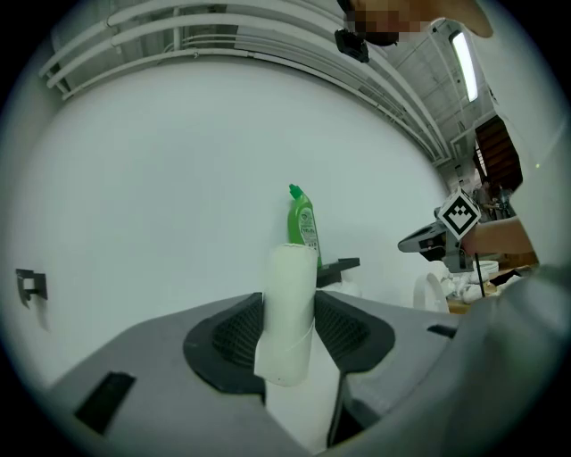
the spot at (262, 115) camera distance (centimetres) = 46
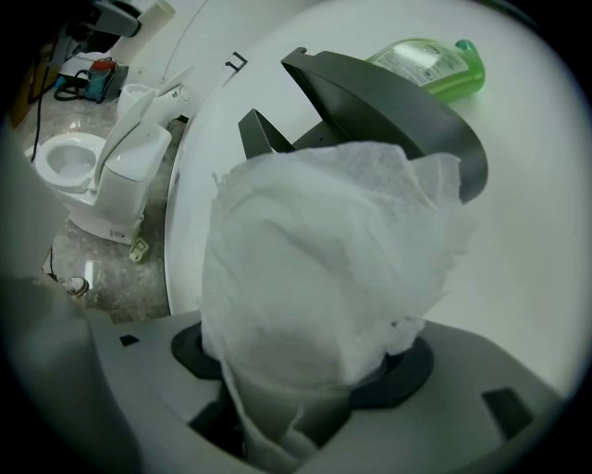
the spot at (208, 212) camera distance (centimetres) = 31
